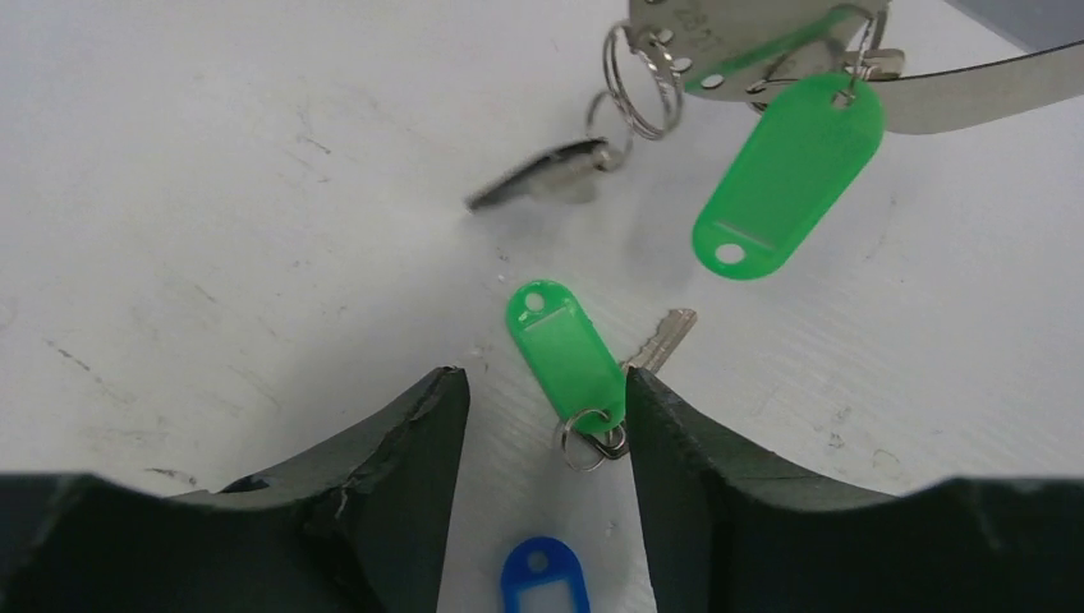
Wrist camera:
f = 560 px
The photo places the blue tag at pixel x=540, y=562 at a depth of 143 mm.
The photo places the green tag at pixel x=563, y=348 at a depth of 153 mm.
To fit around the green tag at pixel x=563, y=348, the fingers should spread 21 mm.
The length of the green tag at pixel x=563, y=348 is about 46 mm.
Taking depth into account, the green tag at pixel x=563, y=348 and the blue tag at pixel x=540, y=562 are 56 mm apart.
